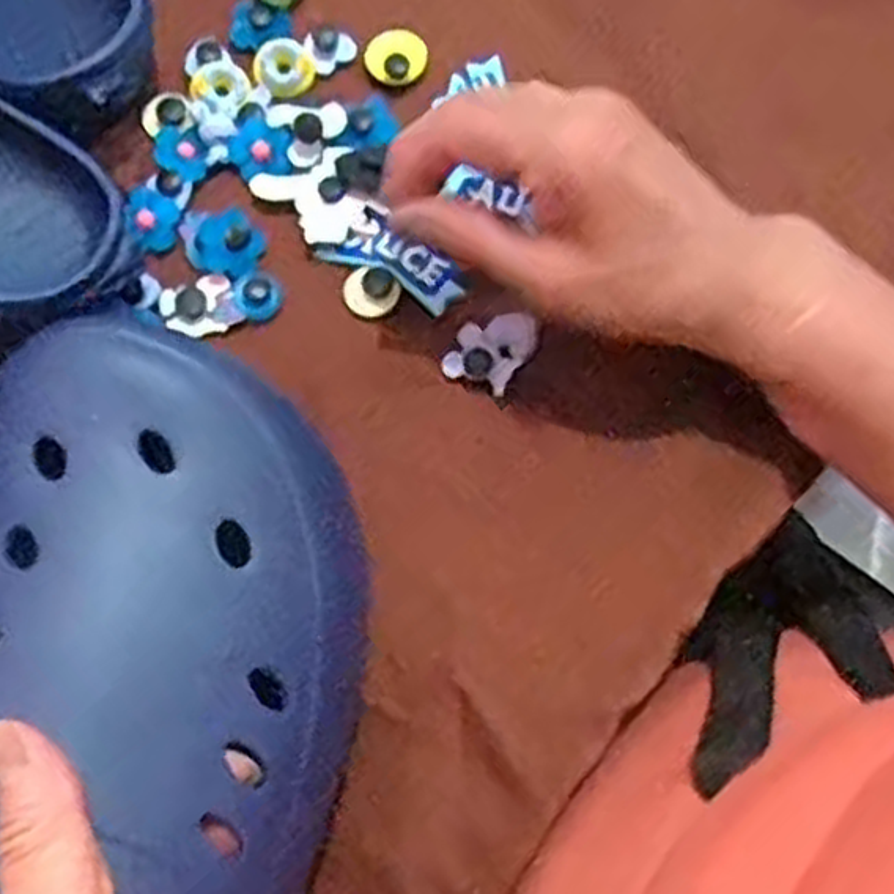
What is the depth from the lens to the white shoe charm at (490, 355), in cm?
40.5
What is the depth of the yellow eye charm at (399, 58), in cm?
44.8
